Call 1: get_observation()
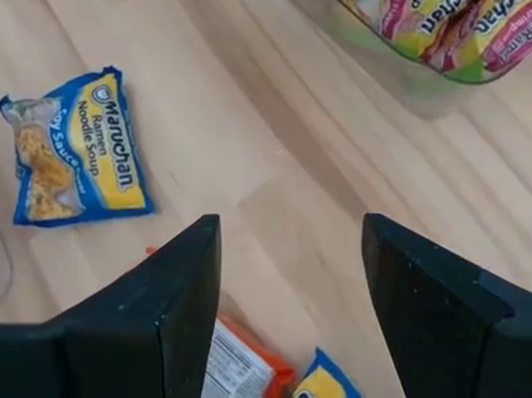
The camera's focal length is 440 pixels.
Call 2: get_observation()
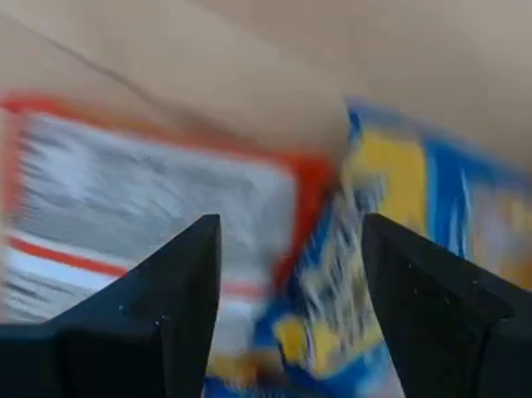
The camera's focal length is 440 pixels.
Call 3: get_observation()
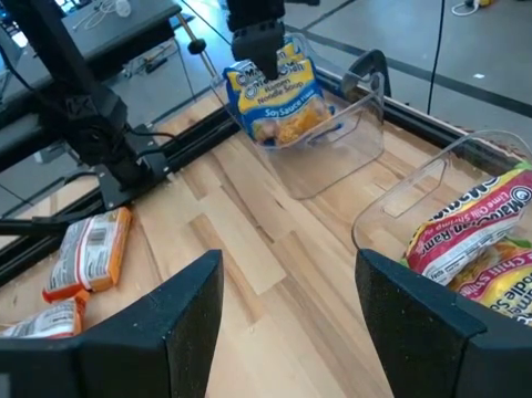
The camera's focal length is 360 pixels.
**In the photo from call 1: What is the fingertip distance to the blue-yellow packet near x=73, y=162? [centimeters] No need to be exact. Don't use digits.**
Thirty-two centimetres.

